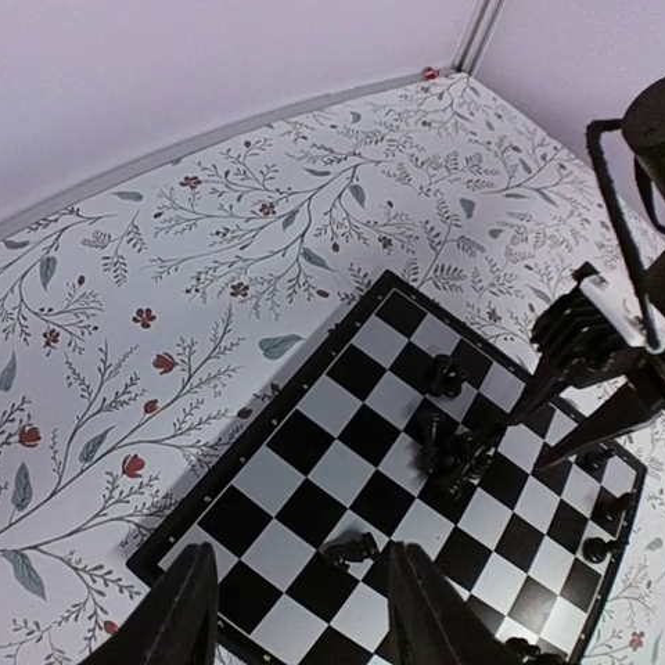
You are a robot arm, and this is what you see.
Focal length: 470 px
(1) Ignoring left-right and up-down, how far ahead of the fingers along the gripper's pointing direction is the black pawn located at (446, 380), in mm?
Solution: Close to 204 mm.
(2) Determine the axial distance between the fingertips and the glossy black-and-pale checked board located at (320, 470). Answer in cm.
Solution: 14.9 cm from the fingertips.
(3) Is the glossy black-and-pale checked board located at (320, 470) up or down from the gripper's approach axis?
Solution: It's down in the gripper's frame.
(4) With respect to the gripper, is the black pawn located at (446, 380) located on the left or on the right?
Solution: Right, I think.
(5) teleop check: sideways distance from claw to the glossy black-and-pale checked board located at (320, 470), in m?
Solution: Roughly 0.010 m to the right.
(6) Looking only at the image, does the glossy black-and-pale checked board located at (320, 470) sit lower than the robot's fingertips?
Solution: No.
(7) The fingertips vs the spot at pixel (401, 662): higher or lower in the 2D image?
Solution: In the 2D image, the fingertips appear higher than the spot at pixel (401, 662).
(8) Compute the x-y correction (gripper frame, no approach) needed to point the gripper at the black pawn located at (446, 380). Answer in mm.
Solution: Go 98 mm to the right and 81 mm down.
